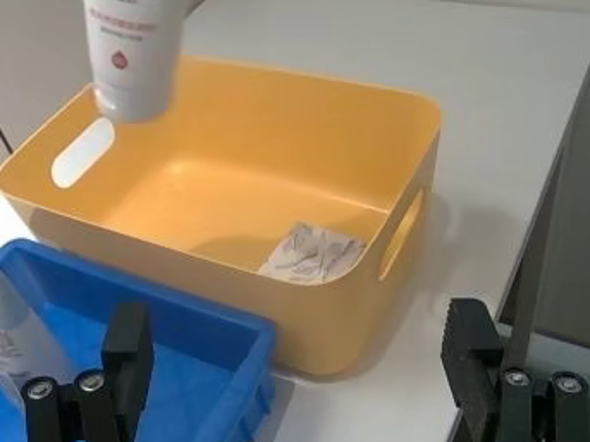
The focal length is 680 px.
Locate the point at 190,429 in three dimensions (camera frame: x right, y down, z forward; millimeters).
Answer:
(-72, 142, 454)

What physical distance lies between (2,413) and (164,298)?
15.8 centimetres

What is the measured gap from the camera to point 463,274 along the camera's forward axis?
529 mm

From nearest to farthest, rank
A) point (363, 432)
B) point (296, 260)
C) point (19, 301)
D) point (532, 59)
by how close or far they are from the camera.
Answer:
1. point (19, 301)
2. point (363, 432)
3. point (296, 260)
4. point (532, 59)

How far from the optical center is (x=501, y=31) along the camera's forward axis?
0.754m

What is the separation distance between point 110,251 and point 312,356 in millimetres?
156

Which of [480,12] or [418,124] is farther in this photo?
[480,12]

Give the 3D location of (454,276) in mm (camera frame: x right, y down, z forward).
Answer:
(124, 43, 529)

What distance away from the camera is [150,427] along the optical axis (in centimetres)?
45.9

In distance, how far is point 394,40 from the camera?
0.780 m

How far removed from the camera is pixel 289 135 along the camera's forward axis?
58.2 centimetres

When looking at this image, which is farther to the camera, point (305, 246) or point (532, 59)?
point (532, 59)

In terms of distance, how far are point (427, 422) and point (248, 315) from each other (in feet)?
0.455

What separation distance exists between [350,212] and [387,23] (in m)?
0.318

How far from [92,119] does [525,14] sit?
0.495 metres

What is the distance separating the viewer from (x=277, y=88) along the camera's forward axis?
554mm

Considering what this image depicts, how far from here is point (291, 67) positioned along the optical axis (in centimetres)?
77.3

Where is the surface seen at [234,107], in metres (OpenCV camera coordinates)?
(-0.052, -0.098, 0.588)

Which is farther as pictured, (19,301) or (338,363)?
(338,363)

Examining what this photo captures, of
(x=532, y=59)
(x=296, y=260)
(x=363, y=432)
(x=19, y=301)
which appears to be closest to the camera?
(x=19, y=301)

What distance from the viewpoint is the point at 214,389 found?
18.82 inches

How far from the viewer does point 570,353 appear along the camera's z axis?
1.168 meters
